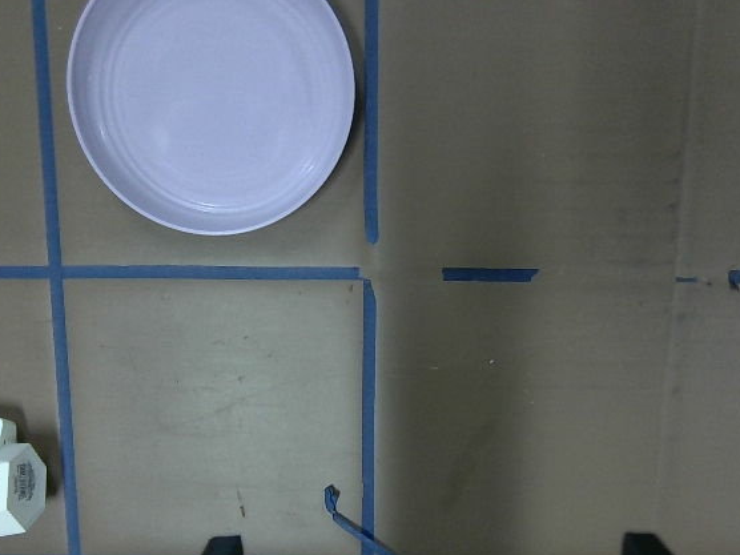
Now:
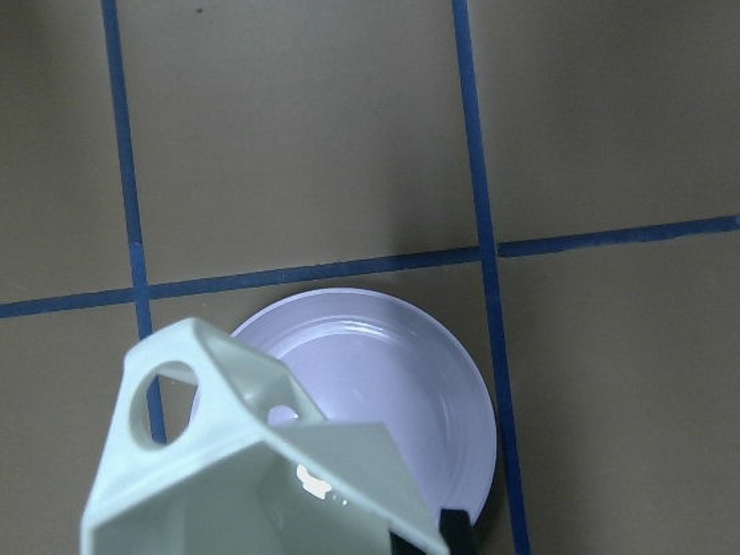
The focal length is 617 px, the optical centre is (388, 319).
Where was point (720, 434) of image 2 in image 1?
[561, 141]
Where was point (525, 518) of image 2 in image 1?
[376, 199]
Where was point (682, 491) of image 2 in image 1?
[519, 190]
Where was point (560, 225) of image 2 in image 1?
out of view
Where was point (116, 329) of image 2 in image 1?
out of view
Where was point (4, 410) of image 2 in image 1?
out of view
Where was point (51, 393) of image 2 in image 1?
out of view
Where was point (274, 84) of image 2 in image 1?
out of view
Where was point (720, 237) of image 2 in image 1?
out of view
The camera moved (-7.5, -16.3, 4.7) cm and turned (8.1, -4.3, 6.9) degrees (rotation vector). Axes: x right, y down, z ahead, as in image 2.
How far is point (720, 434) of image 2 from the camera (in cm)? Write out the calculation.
Same point in image 1: (561, 141)
Lens distortion: small
Corrected for the turn = (561, 141) rotated by (-8.1, 4.3, -6.9) degrees = (588, 207)
Shift in y = 207 - 434 = -227 px
Pixels from centre = 207 - 319 = -112 px
Depth = (focal length × move down - pixels from centre × move ahead) / shift = (617 × (-16.3) - (-112) × 4.7) / (-227) = (-10057.1 - (-526.4)) / (-227) = -9530.7 / (-227) = 42.0 cm
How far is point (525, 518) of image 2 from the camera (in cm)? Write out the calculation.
Same point in image 1: (376, 199)
Lens distortion: small
Corrected for the turn = (376, 199) rotated by (-8.1, 4.3, -6.9) degrees = (413, 287)
Shift in y = 287 - 518 = -231 px
Pixels from centre = 287 - 319 = -32 px
Depth = (focal length × move down - pixels from centre × move ahead) / shift = (617 × (-16.3) - (-32) × 4.7) / (-231) = (-10057.1 - (-150.4)) / (-231) = -9906.7 / (-231) = 42.9 cm
